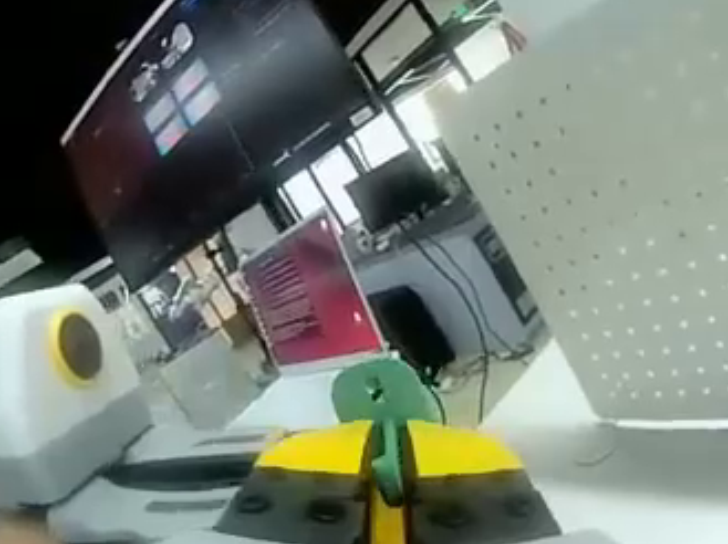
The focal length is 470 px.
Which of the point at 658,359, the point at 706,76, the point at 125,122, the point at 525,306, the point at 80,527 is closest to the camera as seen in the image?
the point at 80,527

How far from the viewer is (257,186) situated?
0.652 metres

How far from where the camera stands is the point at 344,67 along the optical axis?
53.3 centimetres

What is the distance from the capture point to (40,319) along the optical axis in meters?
0.123

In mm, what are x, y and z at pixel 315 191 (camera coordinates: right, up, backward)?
(-586, 963, -5551)

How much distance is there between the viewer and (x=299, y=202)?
5755 millimetres

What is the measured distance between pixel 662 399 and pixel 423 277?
2.295 m

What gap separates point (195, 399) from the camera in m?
4.057

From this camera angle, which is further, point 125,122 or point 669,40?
point 125,122

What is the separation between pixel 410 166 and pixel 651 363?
2.731m

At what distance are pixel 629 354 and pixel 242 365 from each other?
431.6 centimetres

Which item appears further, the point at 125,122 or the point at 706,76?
the point at 125,122

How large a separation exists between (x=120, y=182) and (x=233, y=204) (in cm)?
26.3

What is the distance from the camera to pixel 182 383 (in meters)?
4.065

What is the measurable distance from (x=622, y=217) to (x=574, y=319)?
4.90 inches

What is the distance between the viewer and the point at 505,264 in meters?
2.487

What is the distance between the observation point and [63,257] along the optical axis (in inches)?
204.41

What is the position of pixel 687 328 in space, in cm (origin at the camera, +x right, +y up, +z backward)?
(25.5, -5.5, -30.9)

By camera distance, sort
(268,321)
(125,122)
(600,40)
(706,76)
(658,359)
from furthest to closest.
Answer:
(268,321) > (125,122) > (658,359) > (600,40) > (706,76)

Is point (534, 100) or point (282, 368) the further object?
point (282, 368)

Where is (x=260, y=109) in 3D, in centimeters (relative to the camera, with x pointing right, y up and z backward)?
(-14.3, 21.8, -59.9)

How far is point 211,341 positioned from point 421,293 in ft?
8.153

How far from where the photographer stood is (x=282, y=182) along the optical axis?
645 mm
